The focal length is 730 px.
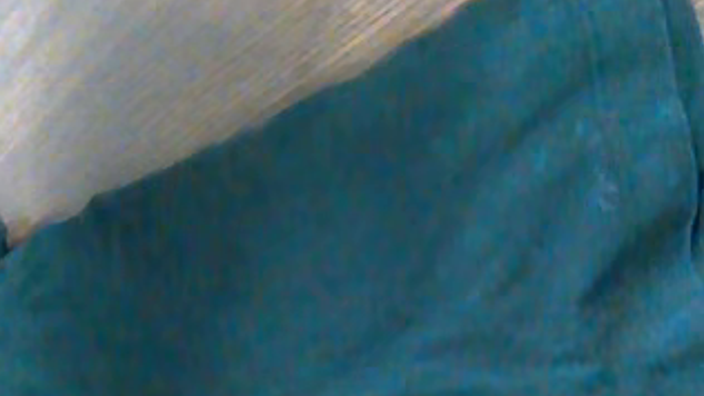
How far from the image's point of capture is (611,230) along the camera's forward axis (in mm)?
215

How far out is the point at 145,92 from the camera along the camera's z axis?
343 millimetres

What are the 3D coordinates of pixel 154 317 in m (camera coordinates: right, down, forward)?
(-0.093, 0.057, 0.346)

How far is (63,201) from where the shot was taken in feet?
1.26

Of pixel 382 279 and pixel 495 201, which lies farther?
pixel 382 279

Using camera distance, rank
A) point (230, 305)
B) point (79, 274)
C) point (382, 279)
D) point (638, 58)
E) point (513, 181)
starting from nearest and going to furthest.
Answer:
1. point (638, 58)
2. point (513, 181)
3. point (382, 279)
4. point (230, 305)
5. point (79, 274)

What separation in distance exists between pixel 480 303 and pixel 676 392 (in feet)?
0.23

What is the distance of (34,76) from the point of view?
0.39m

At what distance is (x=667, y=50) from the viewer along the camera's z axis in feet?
0.67

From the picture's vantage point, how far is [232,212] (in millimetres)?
312

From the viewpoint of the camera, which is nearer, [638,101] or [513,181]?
[638,101]

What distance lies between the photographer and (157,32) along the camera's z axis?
33.5cm

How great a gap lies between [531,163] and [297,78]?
105 mm

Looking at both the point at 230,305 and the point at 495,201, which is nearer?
the point at 495,201

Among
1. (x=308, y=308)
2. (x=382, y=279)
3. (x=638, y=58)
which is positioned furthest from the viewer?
(x=308, y=308)

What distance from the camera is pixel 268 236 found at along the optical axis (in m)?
0.30

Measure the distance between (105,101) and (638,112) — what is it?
0.825 feet

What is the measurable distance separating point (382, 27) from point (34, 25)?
0.21m

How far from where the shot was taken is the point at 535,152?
230 millimetres

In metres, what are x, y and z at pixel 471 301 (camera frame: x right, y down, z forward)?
(0.042, 0.036, 0.247)

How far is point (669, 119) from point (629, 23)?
0.03m

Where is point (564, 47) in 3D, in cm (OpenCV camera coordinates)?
(6.5, -4.5, 22.1)

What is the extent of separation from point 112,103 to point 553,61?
22.0 cm
